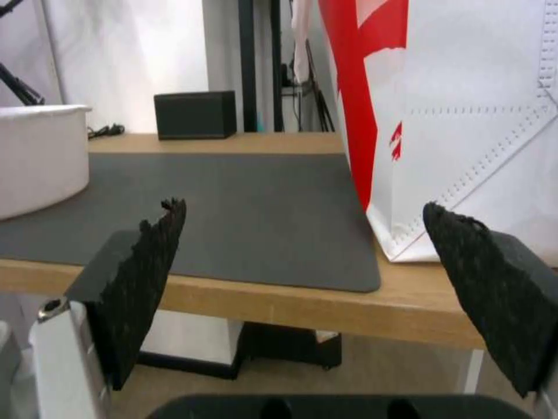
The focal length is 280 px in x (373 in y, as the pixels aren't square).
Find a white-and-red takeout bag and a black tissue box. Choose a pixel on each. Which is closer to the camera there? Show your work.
White-and-red takeout bag: at (444, 83), depth ≈ 20.3 cm
Black tissue box: at (204, 114), depth ≈ 77.3 cm
Comparison: 20.3 < 77.3
Closer: white-and-red takeout bag
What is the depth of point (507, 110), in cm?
19.7
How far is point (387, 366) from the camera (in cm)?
123.7
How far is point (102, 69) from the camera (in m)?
0.936
